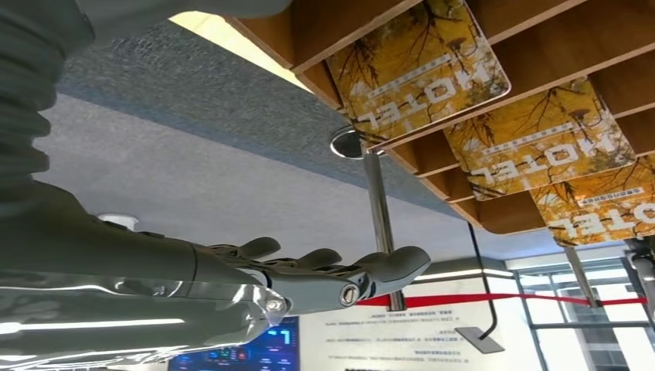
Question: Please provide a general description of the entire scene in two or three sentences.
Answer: The photograph shows an indoor space in which a grey robotic hand extends from the left, near a brown slatted structure holding printed cards. A blue display screen, a light-coloured panel with text, a red band and large windows are visible in the background.

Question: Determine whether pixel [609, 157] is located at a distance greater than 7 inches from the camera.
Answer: nope

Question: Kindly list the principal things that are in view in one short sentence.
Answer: In view are a robotic hand, printed hotel cards, a brown slatted holder, metal poles, a red band, a blue screen and windows.

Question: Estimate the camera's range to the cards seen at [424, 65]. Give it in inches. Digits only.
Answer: 5.0

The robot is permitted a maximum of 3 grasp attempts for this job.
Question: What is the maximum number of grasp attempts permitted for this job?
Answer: 3 grasp attempts.

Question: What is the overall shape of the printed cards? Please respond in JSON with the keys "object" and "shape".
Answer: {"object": "printed cards", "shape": "rectangular with rounded corners"}

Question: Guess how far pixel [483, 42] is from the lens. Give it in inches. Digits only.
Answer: 4.6

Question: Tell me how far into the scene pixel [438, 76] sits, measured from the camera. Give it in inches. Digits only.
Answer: 4.9

